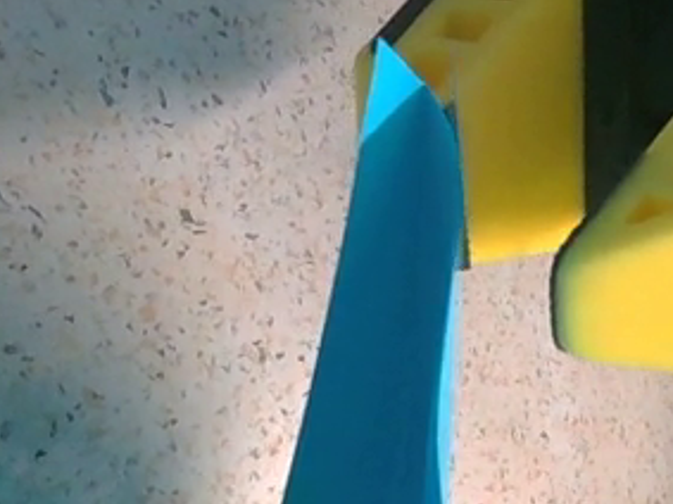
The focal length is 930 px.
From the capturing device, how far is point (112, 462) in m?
0.189

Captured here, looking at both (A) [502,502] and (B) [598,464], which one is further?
(B) [598,464]

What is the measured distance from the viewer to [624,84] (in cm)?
17.5

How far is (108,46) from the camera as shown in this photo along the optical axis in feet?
0.708

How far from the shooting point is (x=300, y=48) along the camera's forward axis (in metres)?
0.271

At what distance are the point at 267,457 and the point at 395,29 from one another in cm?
11.0

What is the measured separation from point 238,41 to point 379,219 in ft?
0.491

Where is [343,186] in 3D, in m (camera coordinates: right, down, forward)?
(0.003, -0.019, 0.272)

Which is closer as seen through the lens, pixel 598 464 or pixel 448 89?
pixel 448 89

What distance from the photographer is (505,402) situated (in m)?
0.312

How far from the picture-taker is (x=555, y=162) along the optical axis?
0.165 meters

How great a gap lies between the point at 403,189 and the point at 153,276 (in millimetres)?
108

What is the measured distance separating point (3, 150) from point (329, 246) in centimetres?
9.7

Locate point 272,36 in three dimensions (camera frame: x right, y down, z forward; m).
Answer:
(-0.017, -0.059, 0.263)

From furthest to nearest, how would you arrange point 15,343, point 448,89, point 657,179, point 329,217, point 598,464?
point 598,464
point 329,217
point 15,343
point 448,89
point 657,179

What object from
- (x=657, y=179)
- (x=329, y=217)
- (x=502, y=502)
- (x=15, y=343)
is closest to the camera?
(x=657, y=179)

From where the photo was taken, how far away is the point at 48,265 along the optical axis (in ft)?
0.623

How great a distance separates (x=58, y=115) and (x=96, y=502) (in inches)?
3.15

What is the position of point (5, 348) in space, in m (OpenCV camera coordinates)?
(-0.061, 0.018, 0.178)

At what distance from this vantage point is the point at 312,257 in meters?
0.254

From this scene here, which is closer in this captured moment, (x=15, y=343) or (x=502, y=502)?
(x=15, y=343)

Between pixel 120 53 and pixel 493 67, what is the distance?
10.5cm

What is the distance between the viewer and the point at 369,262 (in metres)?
0.111
